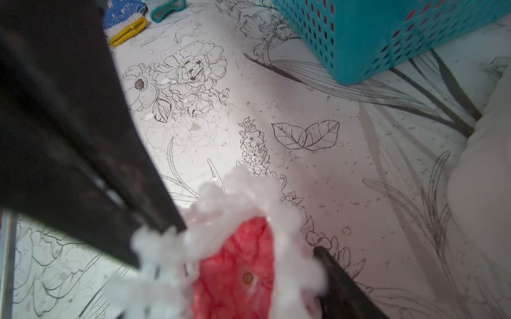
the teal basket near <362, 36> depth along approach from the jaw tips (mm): 90
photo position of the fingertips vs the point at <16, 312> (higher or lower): higher
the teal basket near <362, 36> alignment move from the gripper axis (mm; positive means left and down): (-79, -103)
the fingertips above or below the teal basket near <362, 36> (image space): below
